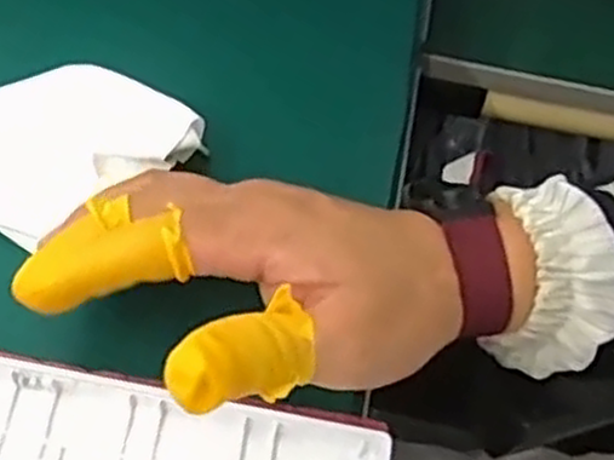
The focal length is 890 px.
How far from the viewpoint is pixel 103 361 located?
33.6 centimetres

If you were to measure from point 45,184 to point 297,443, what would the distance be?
0.474 ft

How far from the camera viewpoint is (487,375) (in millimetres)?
365

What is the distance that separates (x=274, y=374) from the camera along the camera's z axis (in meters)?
0.271

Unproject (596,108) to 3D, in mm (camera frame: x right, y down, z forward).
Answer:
(150, -64, 479)

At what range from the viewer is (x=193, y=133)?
1.190 ft

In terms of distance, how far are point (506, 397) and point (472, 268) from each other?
0.216ft

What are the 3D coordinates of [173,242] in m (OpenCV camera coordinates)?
(-0.042, 0.004, 0.280)

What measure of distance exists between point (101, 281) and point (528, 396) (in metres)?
0.171

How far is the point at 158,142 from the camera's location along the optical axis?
0.363 meters

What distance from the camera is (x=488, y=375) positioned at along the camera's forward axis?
1.198 feet

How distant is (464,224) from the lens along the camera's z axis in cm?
32.8

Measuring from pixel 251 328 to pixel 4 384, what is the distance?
11.2 cm

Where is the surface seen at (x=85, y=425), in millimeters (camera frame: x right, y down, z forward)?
(-79, 70, 319)

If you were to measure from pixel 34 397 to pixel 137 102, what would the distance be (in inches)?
5.04

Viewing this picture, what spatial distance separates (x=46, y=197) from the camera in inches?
14.12

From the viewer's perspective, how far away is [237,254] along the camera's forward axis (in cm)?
28.7
